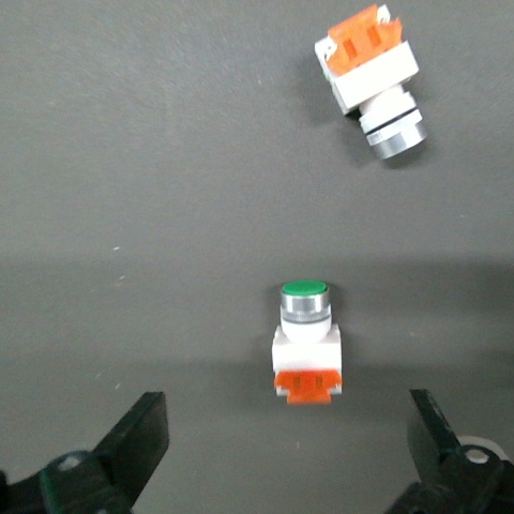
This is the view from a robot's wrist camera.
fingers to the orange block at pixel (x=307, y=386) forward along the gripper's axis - 5.6 cm
